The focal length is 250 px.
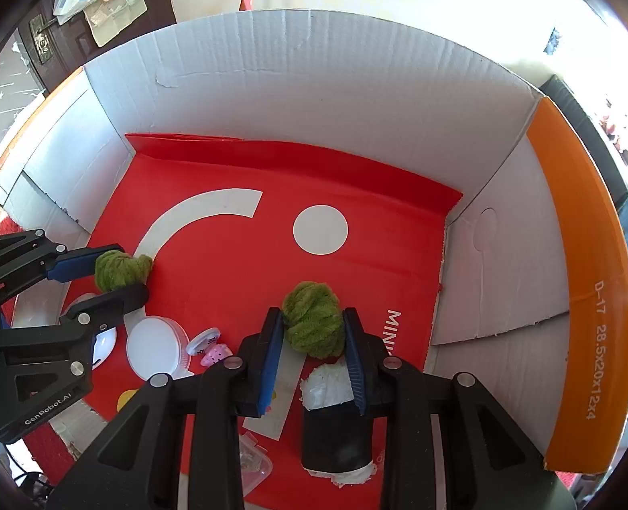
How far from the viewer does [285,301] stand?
4.63 inches

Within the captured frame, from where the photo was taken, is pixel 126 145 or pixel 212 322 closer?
pixel 212 322

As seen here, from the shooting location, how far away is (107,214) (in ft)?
0.493

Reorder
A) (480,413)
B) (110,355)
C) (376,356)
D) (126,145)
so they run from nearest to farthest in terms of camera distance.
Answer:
(480,413) < (376,356) < (110,355) < (126,145)

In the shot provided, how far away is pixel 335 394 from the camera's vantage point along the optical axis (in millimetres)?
94

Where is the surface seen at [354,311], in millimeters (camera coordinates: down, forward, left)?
(26, 112, -19)

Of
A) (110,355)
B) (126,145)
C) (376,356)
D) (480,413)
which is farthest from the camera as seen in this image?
(126,145)

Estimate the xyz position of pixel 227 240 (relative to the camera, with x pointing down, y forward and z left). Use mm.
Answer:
(-8, 144, 53)

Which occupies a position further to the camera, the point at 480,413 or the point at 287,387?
the point at 287,387

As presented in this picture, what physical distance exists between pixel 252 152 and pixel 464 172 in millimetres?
130

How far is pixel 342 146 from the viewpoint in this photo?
13.1 cm

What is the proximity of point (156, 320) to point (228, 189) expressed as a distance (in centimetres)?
9.6

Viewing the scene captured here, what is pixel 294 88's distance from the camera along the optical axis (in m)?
0.105

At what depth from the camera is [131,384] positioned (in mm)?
106

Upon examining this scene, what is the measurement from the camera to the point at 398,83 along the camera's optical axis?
0.086 metres

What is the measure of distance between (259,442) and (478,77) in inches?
7.89

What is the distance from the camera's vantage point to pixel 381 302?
13.1 centimetres

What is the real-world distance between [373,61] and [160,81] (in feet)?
0.421

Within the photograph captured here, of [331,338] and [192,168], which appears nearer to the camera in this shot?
[331,338]

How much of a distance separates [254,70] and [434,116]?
0.092 m

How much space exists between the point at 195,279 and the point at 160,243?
3.9cm

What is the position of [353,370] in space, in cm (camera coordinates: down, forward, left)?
(4.4, 8.7, -1.5)

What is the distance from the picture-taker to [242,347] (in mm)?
90
